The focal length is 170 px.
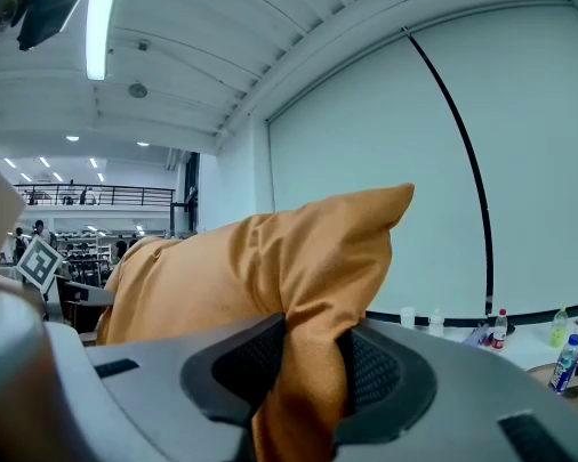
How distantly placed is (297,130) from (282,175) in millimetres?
489

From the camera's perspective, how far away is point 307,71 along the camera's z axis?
4.223ft

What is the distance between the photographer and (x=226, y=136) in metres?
2.39

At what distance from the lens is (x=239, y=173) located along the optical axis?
206.5cm

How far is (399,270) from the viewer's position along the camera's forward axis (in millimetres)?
945

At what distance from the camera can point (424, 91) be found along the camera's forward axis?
0.72 m

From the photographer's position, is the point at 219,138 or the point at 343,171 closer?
the point at 343,171

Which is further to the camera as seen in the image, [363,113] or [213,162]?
[213,162]

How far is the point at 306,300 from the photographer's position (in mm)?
97

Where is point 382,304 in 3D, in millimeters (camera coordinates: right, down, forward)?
(631, 511, 1025)

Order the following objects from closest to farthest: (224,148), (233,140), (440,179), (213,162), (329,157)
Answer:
(440,179)
(329,157)
(233,140)
(224,148)
(213,162)

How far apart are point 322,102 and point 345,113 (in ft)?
1.08

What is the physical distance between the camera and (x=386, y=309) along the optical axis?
39.24 inches

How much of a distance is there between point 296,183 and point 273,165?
1.535ft

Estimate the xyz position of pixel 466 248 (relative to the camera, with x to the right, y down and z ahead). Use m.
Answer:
(0.953, 0.098, 0.644)

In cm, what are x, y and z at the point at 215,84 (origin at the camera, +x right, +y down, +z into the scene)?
(-91.7, -171.3, 160.5)

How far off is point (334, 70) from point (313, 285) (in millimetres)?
1928

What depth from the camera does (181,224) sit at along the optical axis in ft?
18.14

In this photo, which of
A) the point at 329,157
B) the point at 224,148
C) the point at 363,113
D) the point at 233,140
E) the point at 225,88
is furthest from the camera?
the point at 224,148

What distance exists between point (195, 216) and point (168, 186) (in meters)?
2.62

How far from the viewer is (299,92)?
1539 millimetres

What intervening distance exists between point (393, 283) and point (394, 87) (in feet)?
4.56

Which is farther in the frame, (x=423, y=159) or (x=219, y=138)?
(x=219, y=138)
